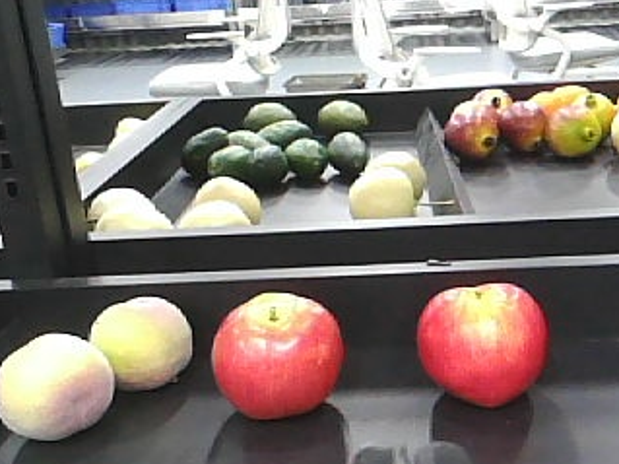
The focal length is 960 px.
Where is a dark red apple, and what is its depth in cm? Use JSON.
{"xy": [484, 336], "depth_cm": 69.2}
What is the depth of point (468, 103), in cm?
143.3
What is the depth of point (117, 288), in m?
0.826
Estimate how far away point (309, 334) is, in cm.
70.1
